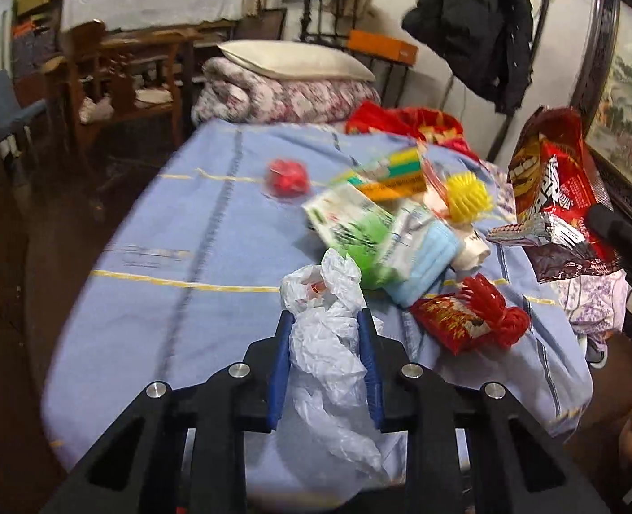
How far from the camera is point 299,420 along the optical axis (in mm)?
142

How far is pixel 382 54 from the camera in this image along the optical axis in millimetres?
1141

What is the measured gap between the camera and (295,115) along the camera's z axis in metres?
0.940

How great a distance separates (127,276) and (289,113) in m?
0.903

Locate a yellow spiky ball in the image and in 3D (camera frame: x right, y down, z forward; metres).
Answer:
(465, 197), at (0.134, -0.053, 0.219)

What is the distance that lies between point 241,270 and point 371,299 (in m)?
0.106

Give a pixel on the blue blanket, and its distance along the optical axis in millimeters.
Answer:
(169, 253), 217 millimeters

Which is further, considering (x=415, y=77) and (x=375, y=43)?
(x=415, y=77)

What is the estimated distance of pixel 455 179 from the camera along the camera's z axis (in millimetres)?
235

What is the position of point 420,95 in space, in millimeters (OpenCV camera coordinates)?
(623, -974, 1380)

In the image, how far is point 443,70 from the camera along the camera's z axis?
47.10 inches

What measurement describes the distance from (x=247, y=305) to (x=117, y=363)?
107 mm

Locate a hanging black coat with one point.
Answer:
[474, 28]

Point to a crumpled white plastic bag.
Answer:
(326,356)

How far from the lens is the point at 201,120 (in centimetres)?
102.0

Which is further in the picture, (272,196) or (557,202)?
(272,196)

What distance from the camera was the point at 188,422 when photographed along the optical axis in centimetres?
6.3

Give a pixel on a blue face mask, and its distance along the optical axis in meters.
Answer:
[429,257], 0.207 meters

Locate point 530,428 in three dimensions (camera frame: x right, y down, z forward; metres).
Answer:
(0.054, 0.045, 0.044)

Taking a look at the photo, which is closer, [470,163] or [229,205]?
[229,205]

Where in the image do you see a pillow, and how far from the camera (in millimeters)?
(294, 64), 889 millimeters

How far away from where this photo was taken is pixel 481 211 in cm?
22.1

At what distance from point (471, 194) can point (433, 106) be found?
1507 mm
